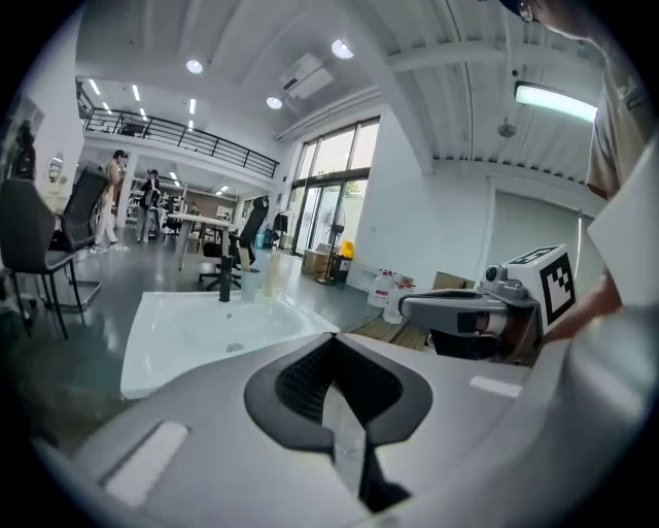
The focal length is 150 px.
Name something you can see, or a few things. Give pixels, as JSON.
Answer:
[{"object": "sink", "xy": [206, 330]}]

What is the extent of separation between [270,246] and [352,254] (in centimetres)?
348.4

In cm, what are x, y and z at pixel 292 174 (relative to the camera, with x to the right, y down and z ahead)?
(-145.6, -321.2, 527.7)

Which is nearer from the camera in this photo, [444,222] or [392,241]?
[444,222]

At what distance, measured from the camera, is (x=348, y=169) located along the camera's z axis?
3.804m

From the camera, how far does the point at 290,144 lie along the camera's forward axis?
5364 mm

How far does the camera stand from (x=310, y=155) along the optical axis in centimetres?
499.8

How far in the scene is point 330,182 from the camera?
13.778 feet

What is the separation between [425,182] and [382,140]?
58.92 inches

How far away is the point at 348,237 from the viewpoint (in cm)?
372.1

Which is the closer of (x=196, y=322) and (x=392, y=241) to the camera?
(x=196, y=322)

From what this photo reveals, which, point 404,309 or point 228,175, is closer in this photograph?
point 404,309

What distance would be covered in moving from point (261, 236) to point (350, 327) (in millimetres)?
4586

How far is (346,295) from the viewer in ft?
8.048

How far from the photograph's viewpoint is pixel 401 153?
2624 millimetres

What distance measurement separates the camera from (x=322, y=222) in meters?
4.291

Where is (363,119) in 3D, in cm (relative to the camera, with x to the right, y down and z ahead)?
(93.6, -414.2, 355.3)

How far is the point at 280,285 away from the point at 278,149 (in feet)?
20.307
